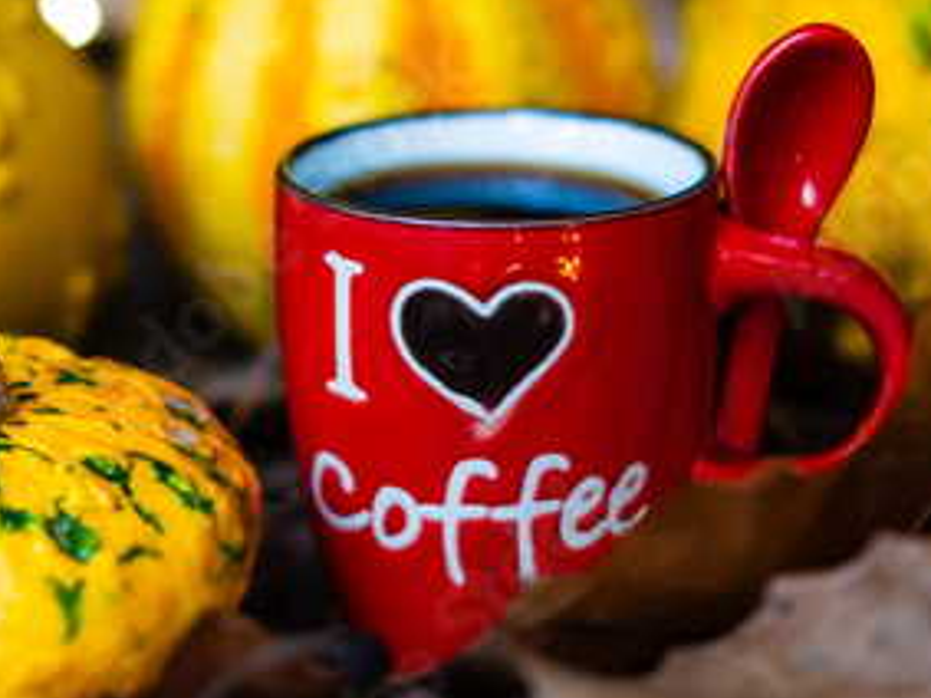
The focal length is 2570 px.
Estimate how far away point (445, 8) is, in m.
0.50
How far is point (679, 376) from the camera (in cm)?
41.3
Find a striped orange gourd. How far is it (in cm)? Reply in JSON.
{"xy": [356, 14], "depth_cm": 49.8}
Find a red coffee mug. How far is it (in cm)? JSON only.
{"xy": [514, 353], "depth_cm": 39.9}
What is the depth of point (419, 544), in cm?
41.3
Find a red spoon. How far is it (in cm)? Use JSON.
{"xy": [784, 195], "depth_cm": 43.3}
